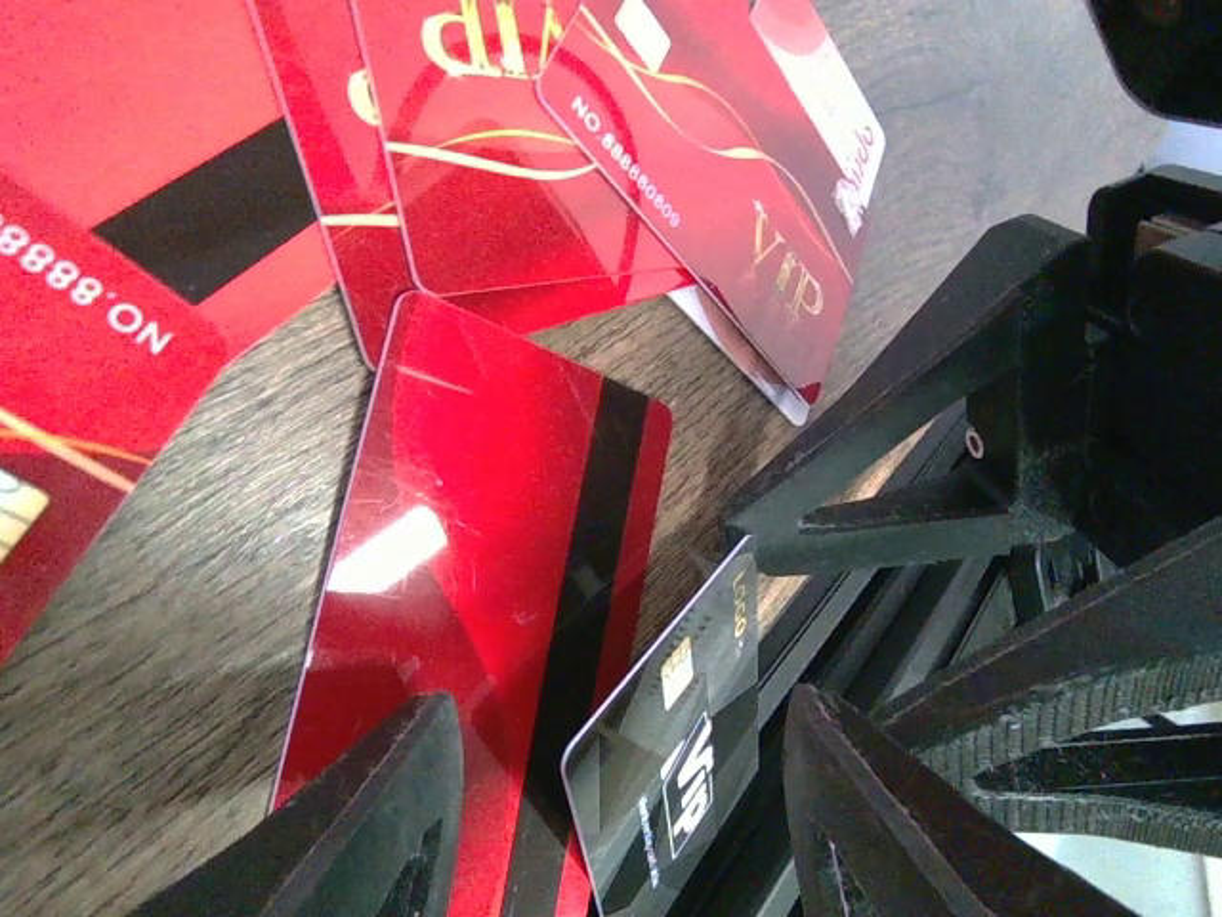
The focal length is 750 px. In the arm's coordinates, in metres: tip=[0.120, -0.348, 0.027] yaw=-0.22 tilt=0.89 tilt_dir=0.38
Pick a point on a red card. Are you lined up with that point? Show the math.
Red card: at (485, 577)
Going straight down, the gripper lands at: (529, 706)
Offset right in the image ≈ -0.008 m
Offset up in the image ≈ 0.020 m
Image right, in the arm's axes = (cos(yaw), sin(yaw)) = (cos(-0.22), sin(-0.22)) = (0.976, -0.218)
Image up, in the arm's axes = (-sin(yaw), cos(yaw)) = (0.218, 0.976)
Move = offset right · image right + offset up · image up = -0.008 · (0.976, -0.218) + 0.020 · (0.218, 0.976) = (-0.003, 0.021) m
Goal = tip + move = (0.120, -0.348) + (-0.003, 0.021) = (0.117, -0.327) m
Length of the move = √((-0.003)² + 0.021²) = 0.021 m
Lined up (within 0.02 m)? 0.021 ≥ 0.02, so no
